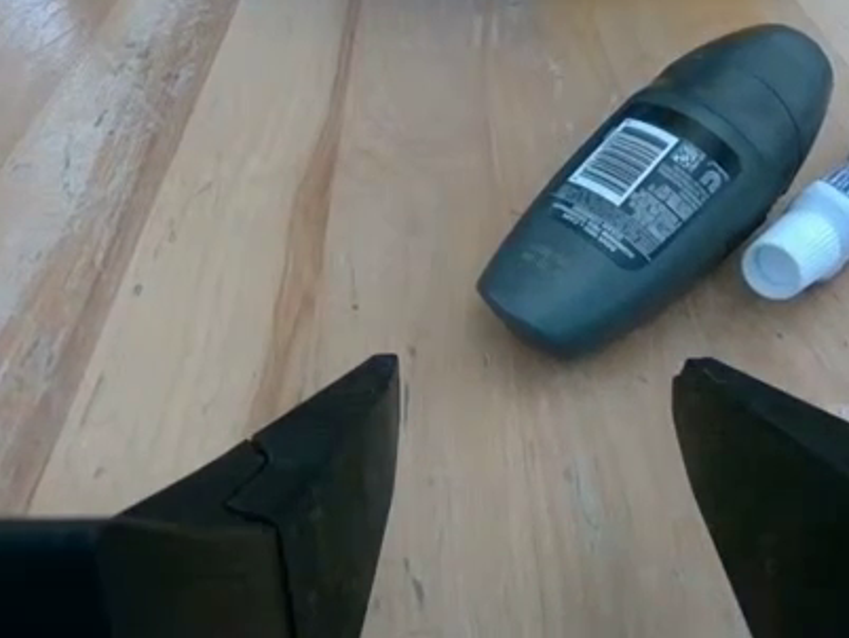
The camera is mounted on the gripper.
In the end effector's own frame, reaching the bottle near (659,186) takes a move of thirty millimetres right, eighteen millimetres up and fifty millimetres forward.
